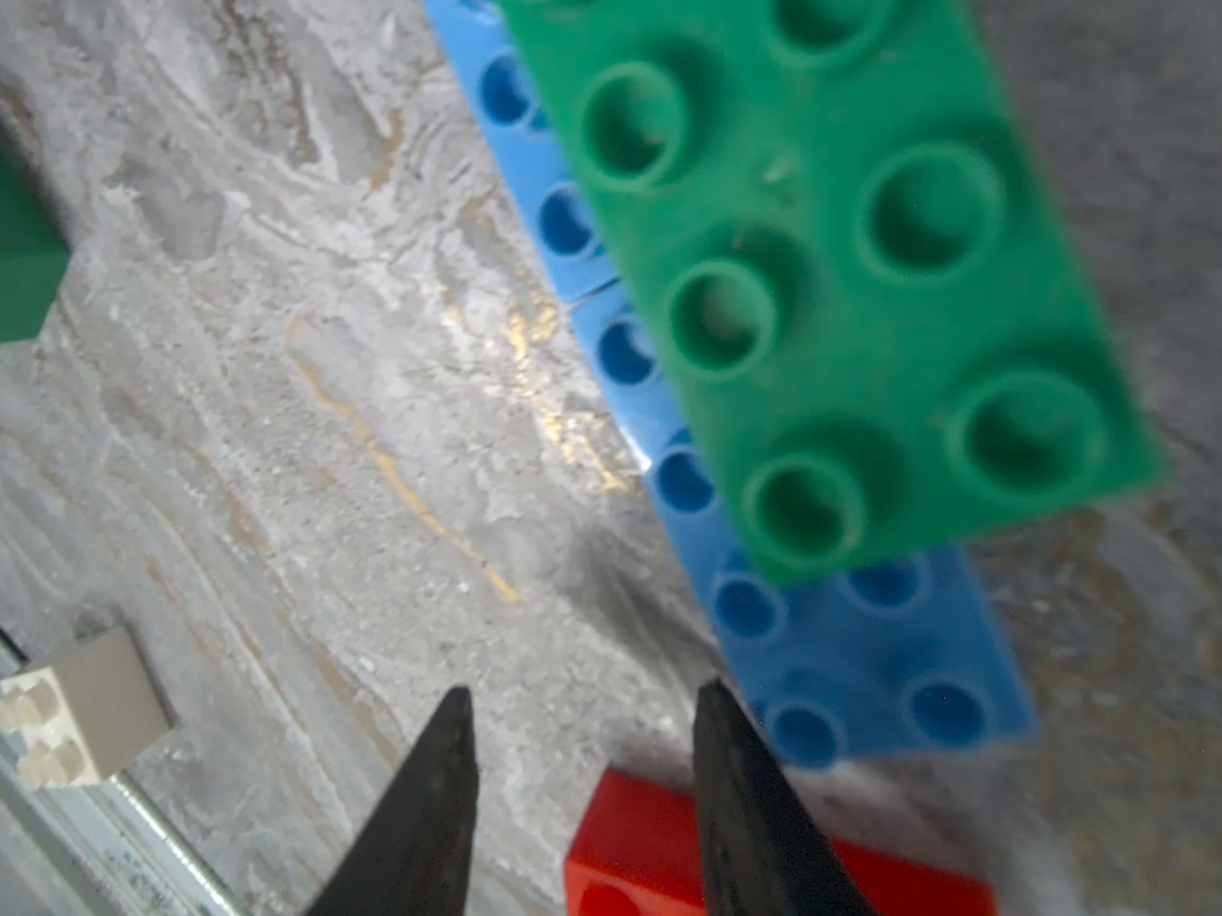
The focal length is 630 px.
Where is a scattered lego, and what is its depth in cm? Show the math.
Pixel: (86, 715)
Edges: (51, 656), (108, 778)
Size in pixels = sqrt((108 - 51)^2 + (778 - 656)^2) = 135 px
Real size ≈ 3.3 cm
Depth = focal length * real size / size in pixels = 630 * 3.3 / 135 = 15.4 cm
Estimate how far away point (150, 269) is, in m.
0.137
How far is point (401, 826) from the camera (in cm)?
6.8
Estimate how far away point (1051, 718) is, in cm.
8.8
